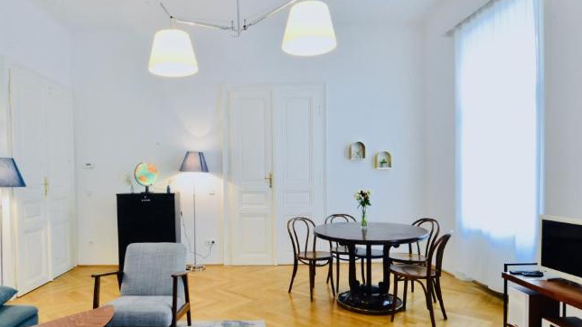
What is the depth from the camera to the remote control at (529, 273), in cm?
289.1
